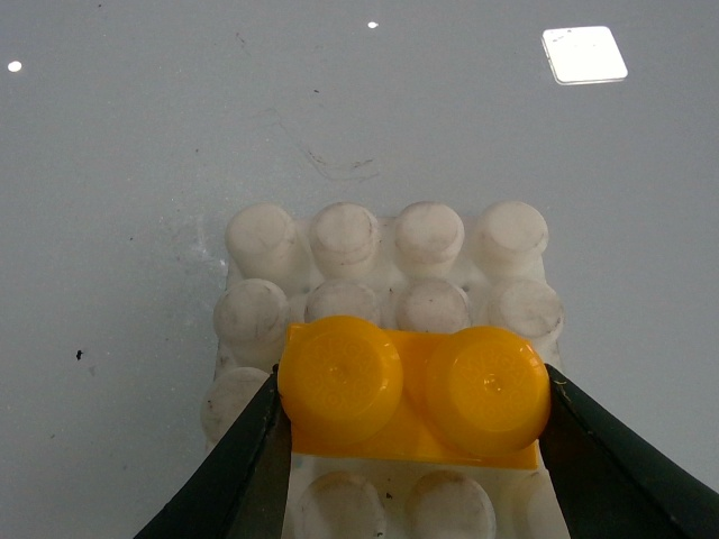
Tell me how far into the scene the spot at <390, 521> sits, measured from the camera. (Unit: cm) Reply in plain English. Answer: Looking through the camera, the spot at <390, 521> is about 12.4 cm away.
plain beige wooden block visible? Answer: nope
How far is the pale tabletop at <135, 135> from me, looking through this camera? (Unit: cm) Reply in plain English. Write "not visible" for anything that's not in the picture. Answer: Relative to the camera, the pale tabletop at <135, 135> sits at a depth of 21.9 cm.
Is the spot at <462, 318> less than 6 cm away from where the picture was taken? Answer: nope
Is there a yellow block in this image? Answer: yep
